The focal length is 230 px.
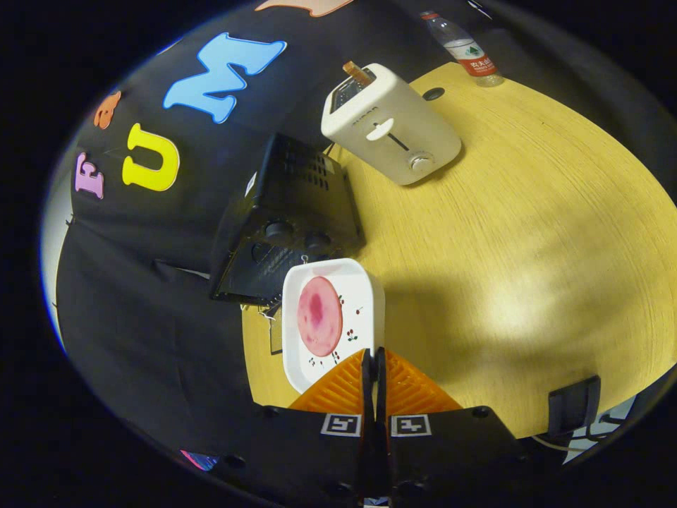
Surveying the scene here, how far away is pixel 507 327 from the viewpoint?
0.434 feet

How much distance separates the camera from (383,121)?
0.167 metres

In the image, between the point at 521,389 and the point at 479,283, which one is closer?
the point at 521,389

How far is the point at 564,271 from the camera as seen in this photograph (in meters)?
0.105

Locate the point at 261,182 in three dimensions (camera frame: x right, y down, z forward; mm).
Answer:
(-81, -83, 213)

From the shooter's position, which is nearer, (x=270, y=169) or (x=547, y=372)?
(x=547, y=372)

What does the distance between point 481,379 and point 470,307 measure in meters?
0.076

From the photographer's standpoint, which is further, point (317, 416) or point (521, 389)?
point (521, 389)

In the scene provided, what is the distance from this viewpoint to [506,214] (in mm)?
165

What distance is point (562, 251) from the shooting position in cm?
11.1

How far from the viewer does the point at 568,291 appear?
0.320ft

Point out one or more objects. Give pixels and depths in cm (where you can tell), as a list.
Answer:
- black toaster oven (290, 204): 22.5 cm
- small black clamp (572, 406)
- water bottle (467, 49)
- round wooden table (544, 233): 12.8 cm
- white square plate (354, 296)
- white pop-up toaster (389, 130)

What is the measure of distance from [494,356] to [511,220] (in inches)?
5.48

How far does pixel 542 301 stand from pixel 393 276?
167 mm

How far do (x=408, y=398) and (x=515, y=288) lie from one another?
0.134m

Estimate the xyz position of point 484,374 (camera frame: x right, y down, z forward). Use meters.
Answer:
(0.111, 0.114, 0.130)

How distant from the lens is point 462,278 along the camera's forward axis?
0.184m

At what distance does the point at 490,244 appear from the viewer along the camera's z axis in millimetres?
171
